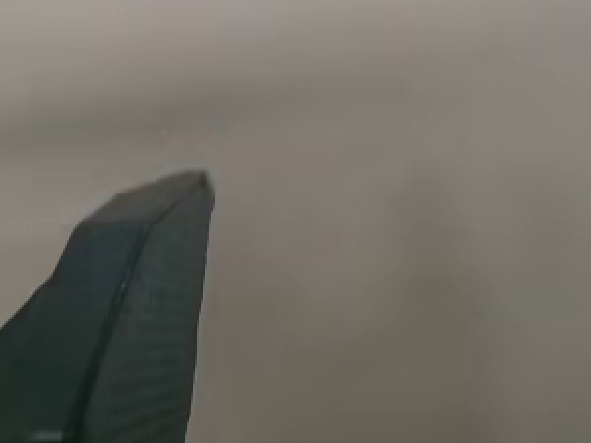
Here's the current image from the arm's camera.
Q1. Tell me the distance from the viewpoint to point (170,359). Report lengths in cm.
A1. 7.7 centimetres.

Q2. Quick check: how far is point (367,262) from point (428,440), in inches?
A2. 1.3 inches.

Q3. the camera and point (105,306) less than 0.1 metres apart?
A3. Yes.

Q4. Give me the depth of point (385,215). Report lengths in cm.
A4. 13.4 centimetres.

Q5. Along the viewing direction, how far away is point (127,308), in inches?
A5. 2.7 inches.

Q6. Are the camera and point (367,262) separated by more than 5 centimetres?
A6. Yes.

